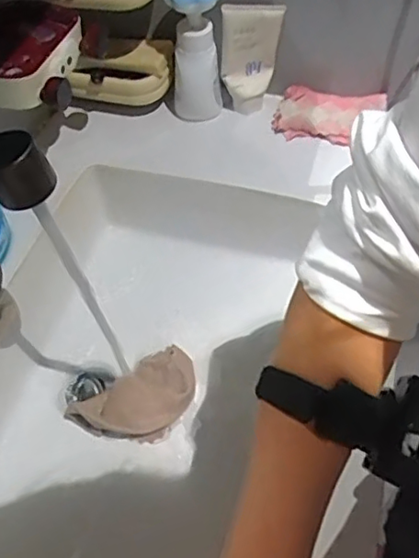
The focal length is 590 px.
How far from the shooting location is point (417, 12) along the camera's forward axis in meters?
0.69

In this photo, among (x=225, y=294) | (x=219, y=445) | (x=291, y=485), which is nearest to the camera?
(x=291, y=485)

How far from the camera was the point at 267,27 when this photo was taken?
72.8cm

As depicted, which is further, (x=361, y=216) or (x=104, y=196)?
(x=104, y=196)

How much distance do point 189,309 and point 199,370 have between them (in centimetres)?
9.1

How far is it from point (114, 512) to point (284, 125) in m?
0.51

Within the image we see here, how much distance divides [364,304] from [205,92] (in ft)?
1.68

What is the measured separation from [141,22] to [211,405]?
0.49 m

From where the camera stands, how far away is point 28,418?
664 mm

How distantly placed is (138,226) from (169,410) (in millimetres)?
271

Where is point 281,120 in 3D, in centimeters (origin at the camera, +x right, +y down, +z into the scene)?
(9.7, -21.3, 78.7)

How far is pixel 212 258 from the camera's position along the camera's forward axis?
2.653ft

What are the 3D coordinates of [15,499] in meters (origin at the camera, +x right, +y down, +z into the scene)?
(-0.199, 0.224, 0.624)

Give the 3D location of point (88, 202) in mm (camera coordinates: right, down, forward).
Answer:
(-160, -102, 778)

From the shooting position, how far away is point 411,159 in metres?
0.32

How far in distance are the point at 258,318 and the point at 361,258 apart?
1.275 ft

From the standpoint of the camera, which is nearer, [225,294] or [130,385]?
[130,385]

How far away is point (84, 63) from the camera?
2.543ft

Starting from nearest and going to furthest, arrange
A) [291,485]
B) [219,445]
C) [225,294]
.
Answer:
[291,485] < [219,445] < [225,294]

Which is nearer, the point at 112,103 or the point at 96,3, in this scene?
the point at 96,3

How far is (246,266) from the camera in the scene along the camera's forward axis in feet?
2.62

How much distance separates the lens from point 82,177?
0.77 meters

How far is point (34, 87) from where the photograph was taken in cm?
60.0
